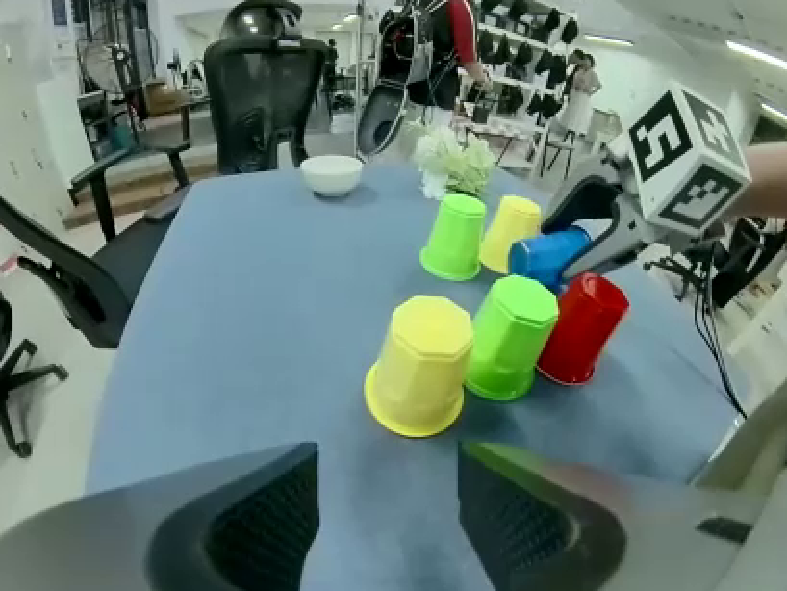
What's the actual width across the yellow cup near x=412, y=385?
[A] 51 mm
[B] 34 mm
[A]
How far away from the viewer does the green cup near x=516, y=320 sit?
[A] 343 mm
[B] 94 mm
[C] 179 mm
[C]
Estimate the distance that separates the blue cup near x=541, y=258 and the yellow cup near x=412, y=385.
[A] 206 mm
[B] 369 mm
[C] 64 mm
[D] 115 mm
[A]
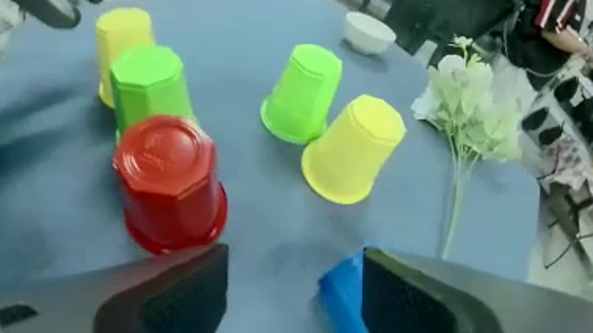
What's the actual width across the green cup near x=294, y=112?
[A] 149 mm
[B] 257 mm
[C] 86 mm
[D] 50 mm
[D]
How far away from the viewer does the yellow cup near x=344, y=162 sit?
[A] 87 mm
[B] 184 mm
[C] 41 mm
[B]
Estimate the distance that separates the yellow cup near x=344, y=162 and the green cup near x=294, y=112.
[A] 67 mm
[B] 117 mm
[A]
